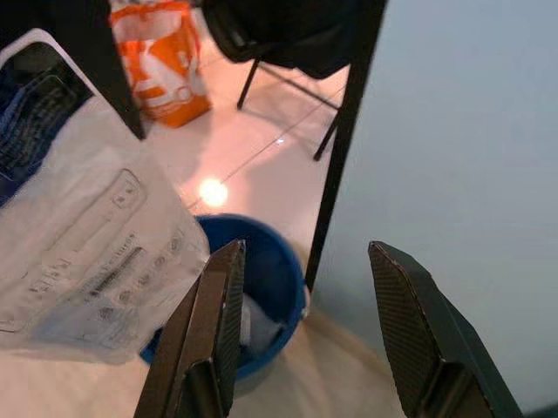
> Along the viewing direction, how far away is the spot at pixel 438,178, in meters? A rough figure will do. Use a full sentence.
The camera is separated from the spot at pixel 438,178 by 0.40 meters.
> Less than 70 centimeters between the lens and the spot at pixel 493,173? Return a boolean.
True
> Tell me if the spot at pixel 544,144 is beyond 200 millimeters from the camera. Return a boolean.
True
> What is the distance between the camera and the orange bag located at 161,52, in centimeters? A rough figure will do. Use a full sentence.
Measured from the camera, the orange bag located at 161,52 is 107 centimeters away.
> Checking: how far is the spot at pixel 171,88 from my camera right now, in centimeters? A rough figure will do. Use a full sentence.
In camera coordinates, the spot at pixel 171,88 has a depth of 116 centimeters.
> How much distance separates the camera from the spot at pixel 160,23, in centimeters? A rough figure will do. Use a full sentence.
The z-distance from the camera to the spot at pixel 160,23 is 122 centimeters.
